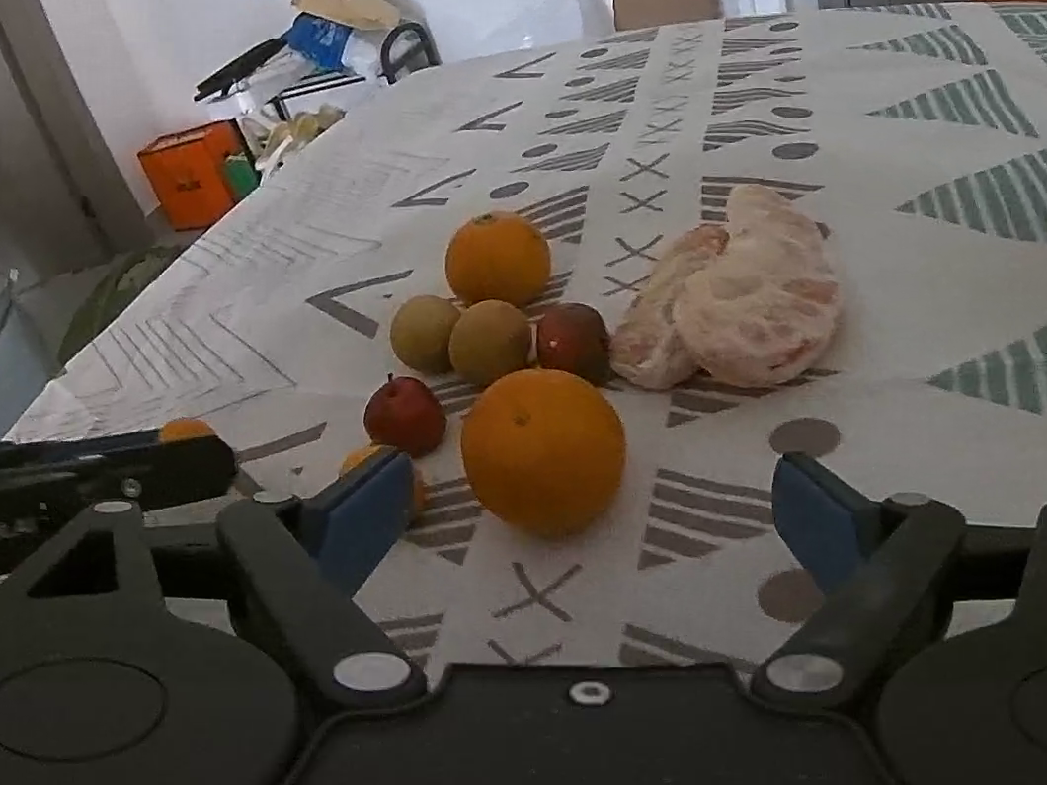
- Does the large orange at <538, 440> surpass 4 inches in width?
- no
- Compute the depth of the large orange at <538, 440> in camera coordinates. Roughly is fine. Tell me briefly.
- In this image, the depth of the large orange at <538, 440> is roughly 7 inches.
